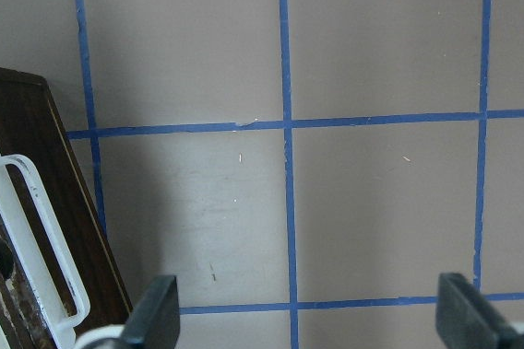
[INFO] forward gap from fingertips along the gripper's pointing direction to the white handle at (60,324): 19.7 centimeters
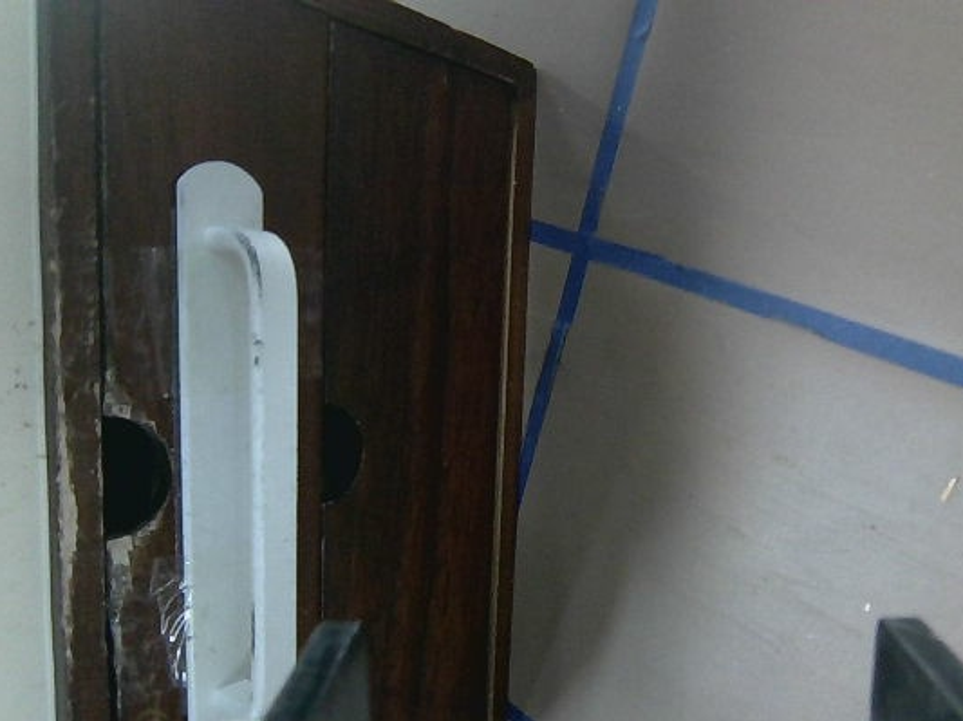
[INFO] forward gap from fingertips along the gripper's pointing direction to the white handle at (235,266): 12.6 centimeters
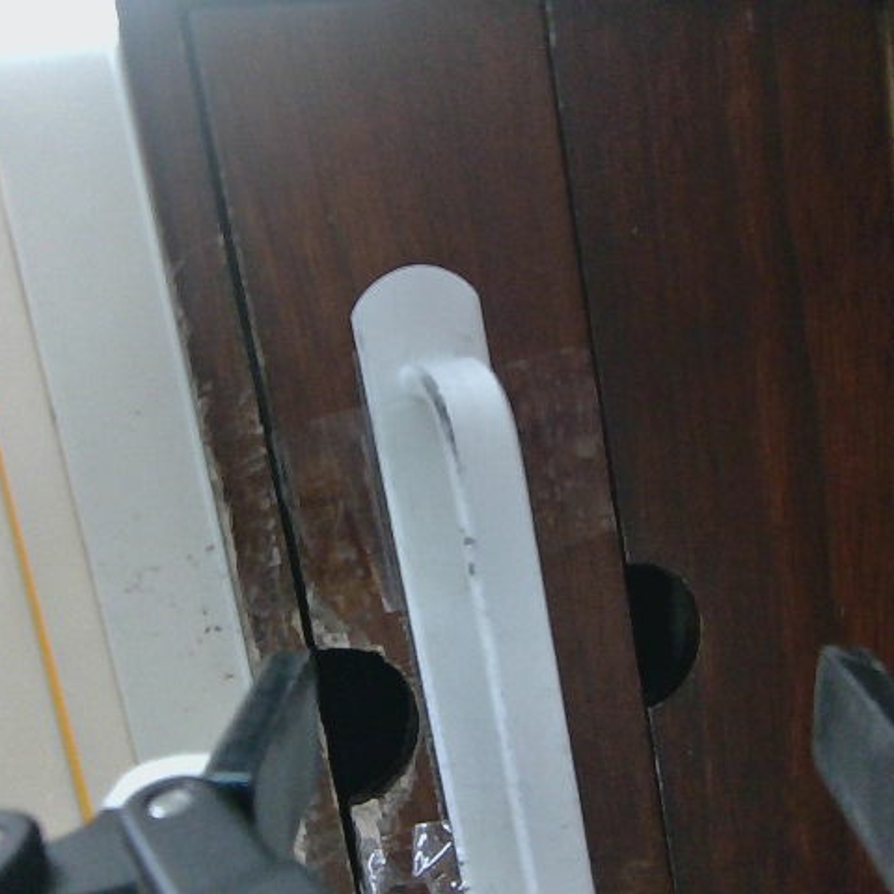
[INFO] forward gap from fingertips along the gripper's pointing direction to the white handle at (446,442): 1.9 centimeters
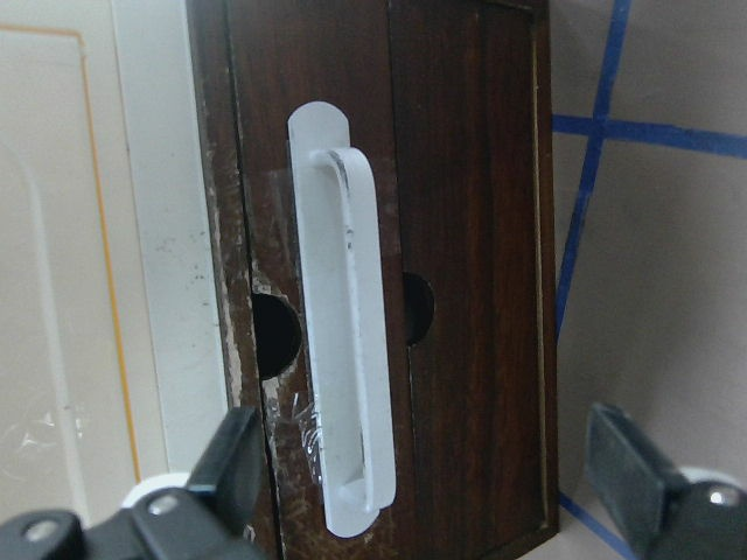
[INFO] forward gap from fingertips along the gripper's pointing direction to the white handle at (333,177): 9.3 centimeters
